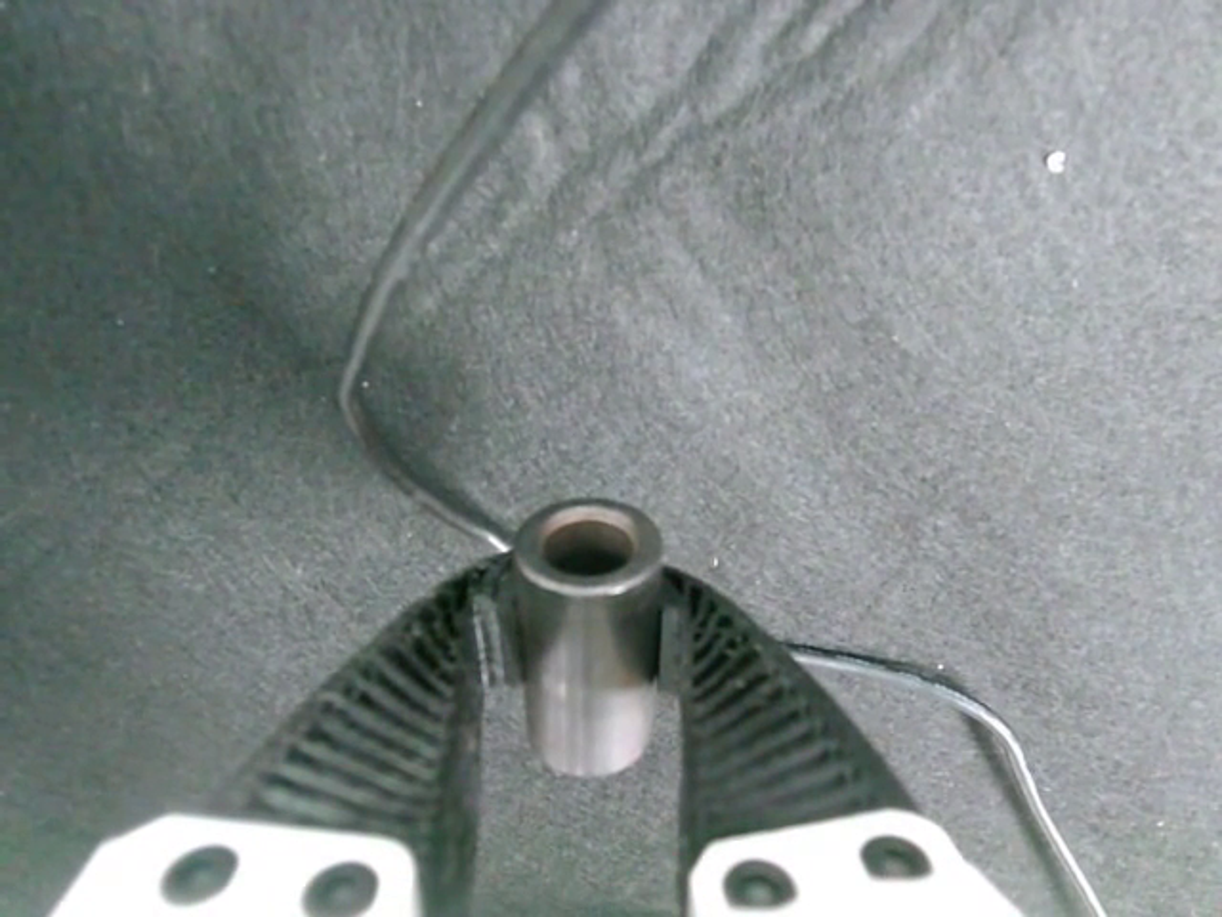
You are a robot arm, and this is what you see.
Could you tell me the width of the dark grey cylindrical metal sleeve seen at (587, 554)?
0.8 in, roughly.
